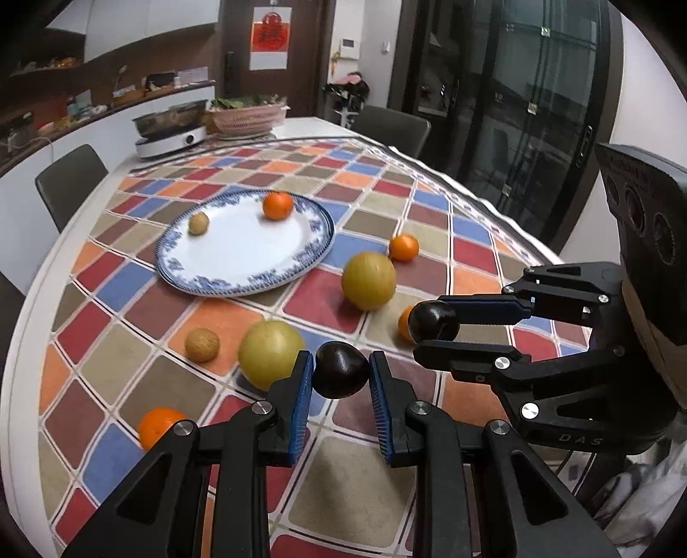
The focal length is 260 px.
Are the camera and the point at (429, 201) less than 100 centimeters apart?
Yes.
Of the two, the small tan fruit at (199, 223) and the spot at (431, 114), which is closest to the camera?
The small tan fruit at (199, 223).
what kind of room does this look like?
a kitchen or dining area
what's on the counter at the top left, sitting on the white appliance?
a dark pan or wok
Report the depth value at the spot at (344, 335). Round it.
22 centimeters.
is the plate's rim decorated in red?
no, the rim pattern is blue
